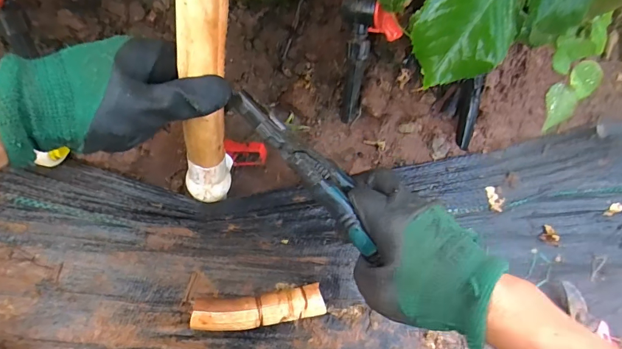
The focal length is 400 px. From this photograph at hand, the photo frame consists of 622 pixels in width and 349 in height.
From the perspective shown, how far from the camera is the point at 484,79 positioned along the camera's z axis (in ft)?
1.365

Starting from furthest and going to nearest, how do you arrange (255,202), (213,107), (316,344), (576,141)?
(576,141)
(316,344)
(255,202)
(213,107)

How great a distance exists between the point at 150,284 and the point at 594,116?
0.591 metres

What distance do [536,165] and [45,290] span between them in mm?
561

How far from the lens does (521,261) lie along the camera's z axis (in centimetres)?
48.6

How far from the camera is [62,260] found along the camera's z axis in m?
0.416

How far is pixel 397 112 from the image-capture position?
0.431 meters

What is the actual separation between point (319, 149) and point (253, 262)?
0.143 meters

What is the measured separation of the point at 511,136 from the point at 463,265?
0.837ft

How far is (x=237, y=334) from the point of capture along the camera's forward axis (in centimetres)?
43.4

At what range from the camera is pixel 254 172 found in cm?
42.4

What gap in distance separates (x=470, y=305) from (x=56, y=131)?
0.914ft

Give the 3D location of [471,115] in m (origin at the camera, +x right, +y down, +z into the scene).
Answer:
(0.171, -0.063, 0.425)

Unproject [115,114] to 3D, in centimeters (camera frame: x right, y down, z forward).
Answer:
(-11.5, -3.5, 23.7)

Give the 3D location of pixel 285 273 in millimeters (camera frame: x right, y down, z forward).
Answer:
(-28, 109, 440)

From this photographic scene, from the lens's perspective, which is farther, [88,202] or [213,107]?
[88,202]

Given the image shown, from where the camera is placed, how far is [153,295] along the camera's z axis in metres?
0.423

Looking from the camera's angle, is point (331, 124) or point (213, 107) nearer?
point (213, 107)

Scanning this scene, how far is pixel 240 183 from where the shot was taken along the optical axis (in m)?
0.424

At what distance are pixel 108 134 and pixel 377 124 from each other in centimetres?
26.8

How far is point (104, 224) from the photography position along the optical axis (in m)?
0.413

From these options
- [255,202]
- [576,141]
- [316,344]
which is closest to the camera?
[255,202]
